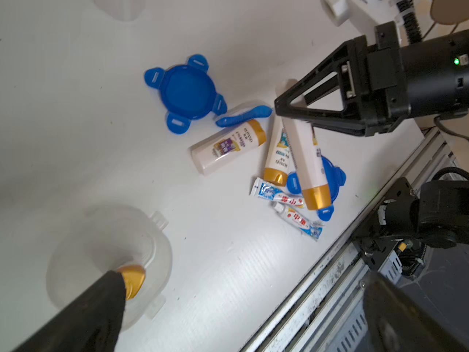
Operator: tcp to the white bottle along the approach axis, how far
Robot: 0.158 meters.
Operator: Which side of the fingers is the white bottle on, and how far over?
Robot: Right: 0.061 meters.
